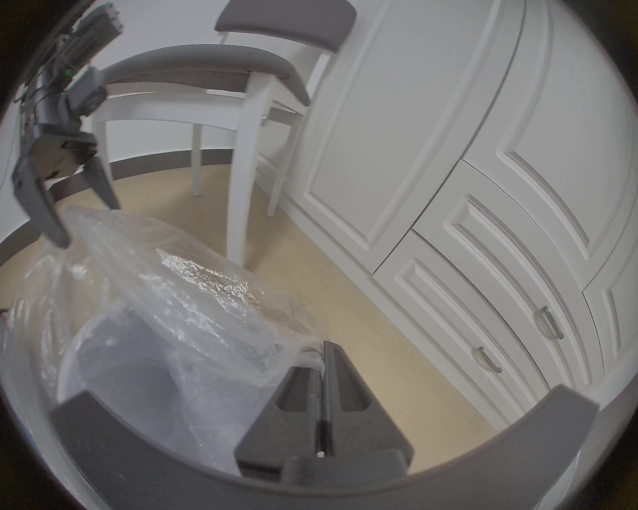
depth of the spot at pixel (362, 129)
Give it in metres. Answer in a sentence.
The camera sees the spot at pixel (362, 129) at a depth of 0.370 metres.
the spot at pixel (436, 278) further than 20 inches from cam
nope
